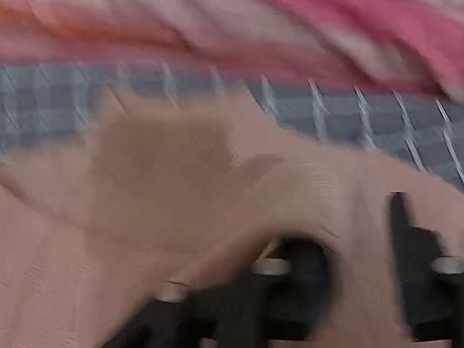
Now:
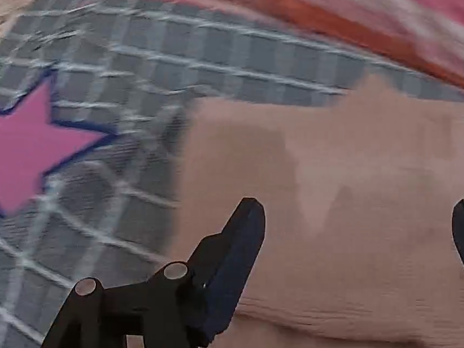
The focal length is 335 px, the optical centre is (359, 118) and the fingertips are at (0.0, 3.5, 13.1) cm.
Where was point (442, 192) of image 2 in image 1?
[213, 206]
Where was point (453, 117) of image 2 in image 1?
[217, 108]
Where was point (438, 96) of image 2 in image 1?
[204, 89]
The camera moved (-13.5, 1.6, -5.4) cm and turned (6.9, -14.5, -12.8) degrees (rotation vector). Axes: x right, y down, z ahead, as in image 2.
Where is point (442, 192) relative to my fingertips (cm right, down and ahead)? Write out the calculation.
Match in image 1: (213, 206)
Lens distortion: too large to triangulate
Estimated depth ~ 26.7 cm
Right of the camera ~ 6.9 cm
Down from the camera ~ 6.2 cm
From the fingertips = (right, down, depth) - fingertips = (6.9, 6.2, 26.7) - (0.0, 3.5, 13.1) = (6.9, 2.7, 13.6) cm
Between the fingers? no
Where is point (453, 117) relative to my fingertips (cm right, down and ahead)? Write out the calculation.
Match in image 1: (217, 108)
Lens distortion: small
Corrected for the turn = (217, 108) rotated by (-6.9, 14.5, 12.8) degrees = (310, 128)
Disparity in x = 310 - 453 = -143 px
Pixels from centre = 310 - 359 = -49 px
Depth = (focal length * move right - pixels from centre * move ahead) / disparity = (335 * (-13.5) - (-49) * (-5.4)) / (-143) = (-4522.5 - 264.6) / (-143) = -4787.1 / (-143) = 33.5 cm
Right of the camera ~ 9.7 cm
Down from the camera ~ -0.1 cm
From the fingertips = (right, down, depth) - fingertips = (9.7, -0.1, 33.5) - (0.0, 3.5, 13.1) = (9.7, -3.6, 20.4) cm
Between the fingers? no
